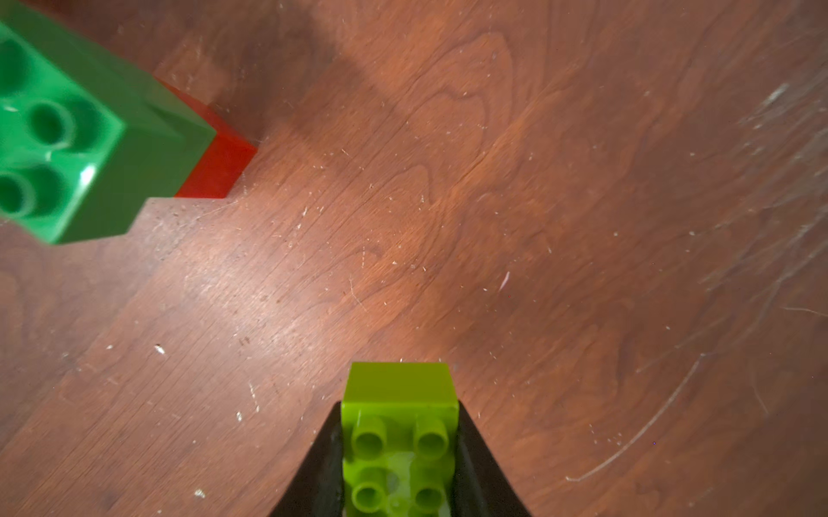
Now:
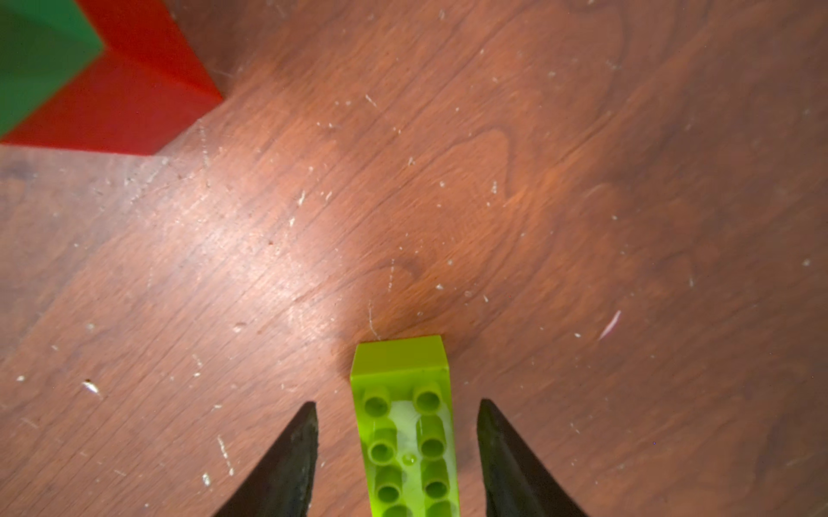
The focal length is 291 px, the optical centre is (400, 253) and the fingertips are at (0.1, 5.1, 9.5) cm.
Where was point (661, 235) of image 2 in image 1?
[526, 222]
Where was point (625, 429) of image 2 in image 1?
[526, 354]
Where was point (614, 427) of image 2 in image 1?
[518, 352]
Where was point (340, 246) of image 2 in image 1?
[329, 240]
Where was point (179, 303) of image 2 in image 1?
[224, 285]
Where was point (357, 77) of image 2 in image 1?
[336, 139]
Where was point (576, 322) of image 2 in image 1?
[483, 281]
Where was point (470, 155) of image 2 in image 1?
[406, 180]
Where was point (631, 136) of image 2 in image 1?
[499, 165]
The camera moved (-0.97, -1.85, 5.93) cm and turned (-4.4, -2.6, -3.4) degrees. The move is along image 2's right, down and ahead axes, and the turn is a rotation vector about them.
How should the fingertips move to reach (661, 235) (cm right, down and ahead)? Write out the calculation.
Match in image 1: (526, 222)
Lens distortion: small
With the camera's turn undone = (526, 222) rotated by (4.4, 2.6, 3.4) degrees = (546, 206)
Parallax in x = 546 - 661 = -115 px
Pixels from centre = 546 - 400 = 146 px
Depth = (focal length × move right - pixels from centre × move ahead) / parallax = (291 × (-0.97) - 146 × 5.93) / (-115) = (-282.27 - 865.78) / (-115) = -1148.05 / (-115) = 10.0 cm
Right of the camera = (x - centre x) × depth / focal length = (661 - 400) × 10.0 / 291 = 9.0 cm
Down from the camera = (y - centre y) × depth / focal length = (235 - 253) × 10.0 / 291 = -0.6 cm
From the fingertips = (right, down, depth) - fingertips = (9.0, -0.6, 10.0) - (0.1, 5.1, 9.5) = (8.9, -5.7, 0.5) cm
Between the fingers? no
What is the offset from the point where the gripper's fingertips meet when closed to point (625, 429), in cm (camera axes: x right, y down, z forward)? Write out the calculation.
Match in image 1: (526, 354)
Lens distortion: small
With the camera's turn undone = (526, 354) rotated by (4.4, 2.6, 3.4) degrees = (533, 339)
Parallax in x = 533 - 625 = -92 px
Pixels from centre = 533 - 400 = 133 px
Depth = (focal length × move right - pixels from centre × move ahead) / parallax = (291 × (-0.97) - 133 × 5.93) / (-92) = (-282.27 - 788.69) / (-92) = -1070.96 / (-92) = 11.6 cm
Right of the camera ≈ 9.1 cm
Down from the camera ≈ 6.6 cm
From the fingertips = (right, down, depth) - fingertips = (9.1, 6.6, 11.6) - (0.1, 5.1, 9.5) = (9.0, 1.5, 2.1) cm
Between the fingers? no
